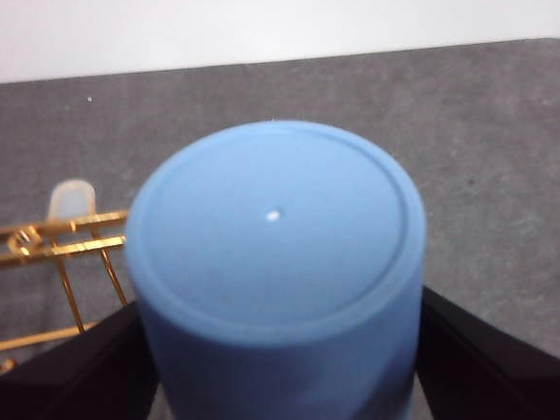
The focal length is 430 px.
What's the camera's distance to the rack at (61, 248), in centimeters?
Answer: Approximately 15.4 cm
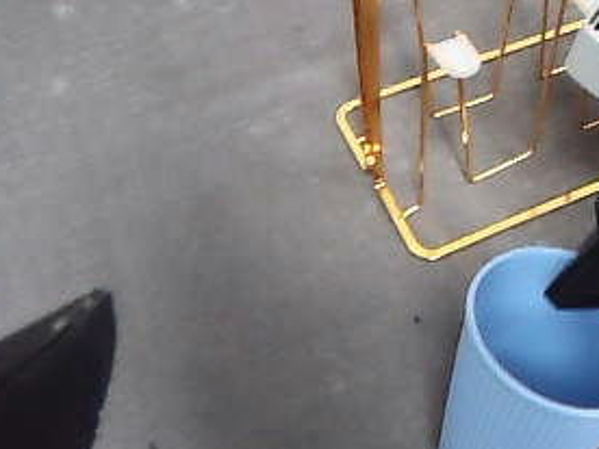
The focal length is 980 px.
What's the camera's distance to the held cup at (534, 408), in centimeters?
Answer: Approximately 36.7 cm
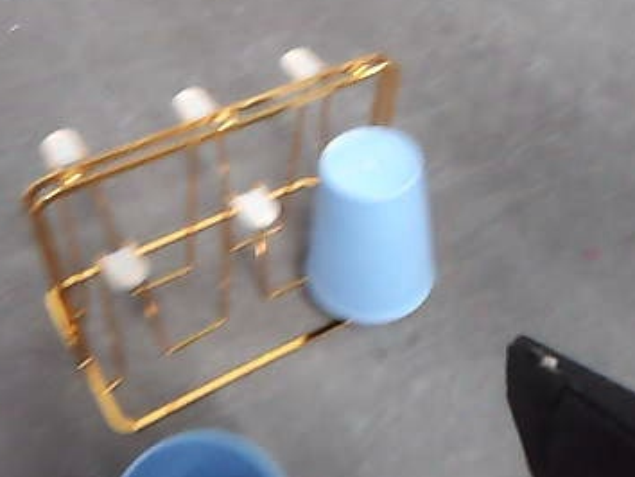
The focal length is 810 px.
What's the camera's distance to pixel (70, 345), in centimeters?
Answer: Approximately 54.2 cm
